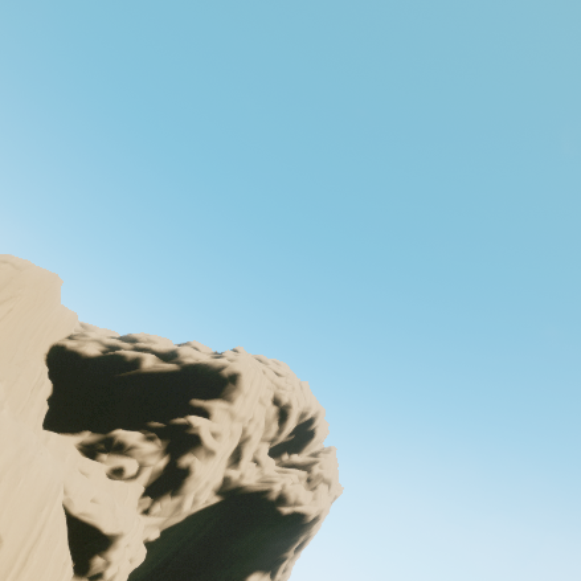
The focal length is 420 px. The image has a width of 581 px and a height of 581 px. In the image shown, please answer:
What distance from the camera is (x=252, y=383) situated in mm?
37222

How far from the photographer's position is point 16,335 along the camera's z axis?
1044 inches

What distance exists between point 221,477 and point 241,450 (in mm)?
2802

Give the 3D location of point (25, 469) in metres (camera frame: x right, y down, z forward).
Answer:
(-11.48, 7.87, 18.24)

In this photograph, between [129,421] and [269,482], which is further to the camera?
[269,482]

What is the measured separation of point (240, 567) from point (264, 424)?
553 inches

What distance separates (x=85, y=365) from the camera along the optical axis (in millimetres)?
34087

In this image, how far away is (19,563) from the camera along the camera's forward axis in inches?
634

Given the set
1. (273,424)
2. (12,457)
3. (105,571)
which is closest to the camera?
(12,457)

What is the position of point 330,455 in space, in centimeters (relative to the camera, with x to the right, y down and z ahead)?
(427, 1827, 4459)

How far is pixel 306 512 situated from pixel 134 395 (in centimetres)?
1924

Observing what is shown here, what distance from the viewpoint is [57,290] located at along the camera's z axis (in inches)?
1260

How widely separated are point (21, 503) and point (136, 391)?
51.6 ft

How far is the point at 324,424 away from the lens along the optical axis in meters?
47.5

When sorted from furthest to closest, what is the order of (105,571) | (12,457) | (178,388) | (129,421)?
1. (178,388)
2. (129,421)
3. (105,571)
4. (12,457)

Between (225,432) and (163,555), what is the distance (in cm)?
1207

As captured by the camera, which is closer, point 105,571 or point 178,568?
point 105,571

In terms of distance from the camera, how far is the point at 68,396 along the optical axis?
104 ft

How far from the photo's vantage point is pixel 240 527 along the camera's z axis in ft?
119

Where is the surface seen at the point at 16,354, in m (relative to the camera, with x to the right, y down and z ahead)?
(-17.64, 4.30, 27.76)

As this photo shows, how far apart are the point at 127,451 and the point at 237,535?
14.9 m

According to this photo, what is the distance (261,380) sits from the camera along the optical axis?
3925cm

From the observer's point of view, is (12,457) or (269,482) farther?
(269,482)
